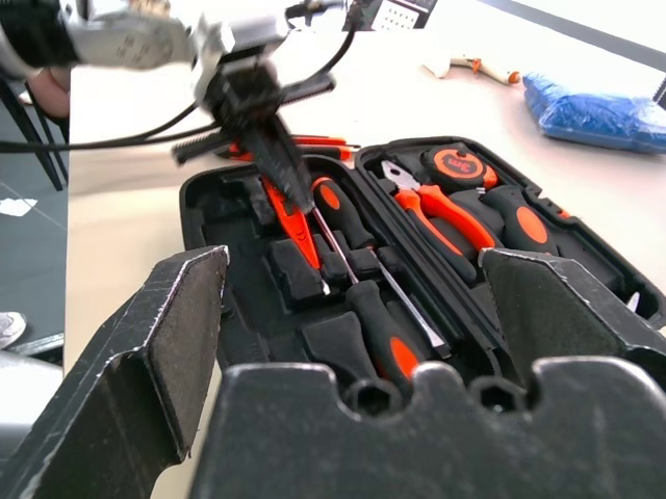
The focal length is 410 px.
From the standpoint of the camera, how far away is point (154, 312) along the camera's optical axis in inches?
2.49

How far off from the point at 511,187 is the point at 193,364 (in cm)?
33.3

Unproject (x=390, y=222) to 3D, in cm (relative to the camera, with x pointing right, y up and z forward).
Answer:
(4.5, 1.7, 29.8)

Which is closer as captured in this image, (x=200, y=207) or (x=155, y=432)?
(x=155, y=432)

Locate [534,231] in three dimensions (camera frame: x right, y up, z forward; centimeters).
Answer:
(15.4, 1.1, 30.5)

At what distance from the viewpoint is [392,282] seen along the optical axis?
10.56 inches

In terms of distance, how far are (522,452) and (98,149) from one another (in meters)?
0.41

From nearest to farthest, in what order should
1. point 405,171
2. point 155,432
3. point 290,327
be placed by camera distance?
point 155,432
point 290,327
point 405,171

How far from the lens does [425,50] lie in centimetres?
71.6

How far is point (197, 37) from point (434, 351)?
247 mm

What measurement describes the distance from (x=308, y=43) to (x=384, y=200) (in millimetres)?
467

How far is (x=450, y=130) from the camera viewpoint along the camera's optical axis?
495mm

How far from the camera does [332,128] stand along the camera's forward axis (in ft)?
1.50

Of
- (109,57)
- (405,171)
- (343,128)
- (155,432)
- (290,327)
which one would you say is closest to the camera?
(155,432)

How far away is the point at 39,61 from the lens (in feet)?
0.97

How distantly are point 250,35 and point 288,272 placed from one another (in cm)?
14.1

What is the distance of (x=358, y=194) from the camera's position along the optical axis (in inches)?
12.89

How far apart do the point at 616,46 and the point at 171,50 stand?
2.560 ft

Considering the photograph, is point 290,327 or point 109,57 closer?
point 290,327

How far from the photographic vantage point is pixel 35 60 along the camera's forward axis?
11.60 inches

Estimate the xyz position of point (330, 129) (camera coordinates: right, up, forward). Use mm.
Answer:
(2, 130, 454)

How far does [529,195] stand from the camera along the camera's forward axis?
1.128 feet

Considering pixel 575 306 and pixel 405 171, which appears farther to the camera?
pixel 405 171
